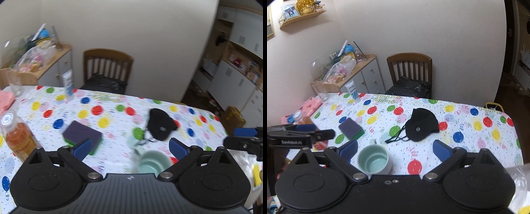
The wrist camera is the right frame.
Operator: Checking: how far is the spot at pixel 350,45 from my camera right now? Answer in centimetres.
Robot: Approximately 107 centimetres.
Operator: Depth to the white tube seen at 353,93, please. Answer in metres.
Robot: Estimated at 0.58 metres.
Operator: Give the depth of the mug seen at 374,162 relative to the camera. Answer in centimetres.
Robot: Looks like 35 centimetres.
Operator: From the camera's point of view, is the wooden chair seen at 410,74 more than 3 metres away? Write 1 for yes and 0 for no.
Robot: 0
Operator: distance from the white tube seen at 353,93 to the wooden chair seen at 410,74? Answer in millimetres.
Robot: Roughly 733 millimetres in a straight line.
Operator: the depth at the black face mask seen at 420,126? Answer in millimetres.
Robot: Depth: 408 millimetres.
